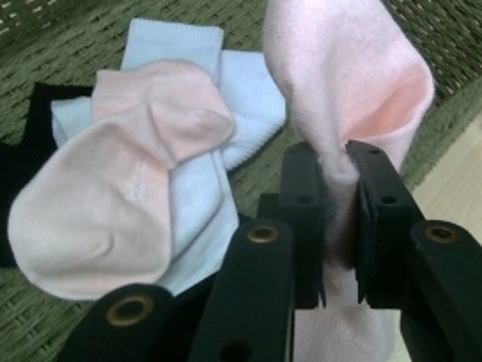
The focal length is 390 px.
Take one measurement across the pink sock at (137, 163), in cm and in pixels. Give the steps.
Real size ≈ 15.5 cm
Opposite edges: (52, 293), (200, 67)
Size in pixels = sqrt((200 - 52)^2 + (293 - 67)^2) = 270 px
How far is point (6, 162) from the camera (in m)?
0.229
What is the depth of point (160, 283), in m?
0.228
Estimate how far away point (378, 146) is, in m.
0.109
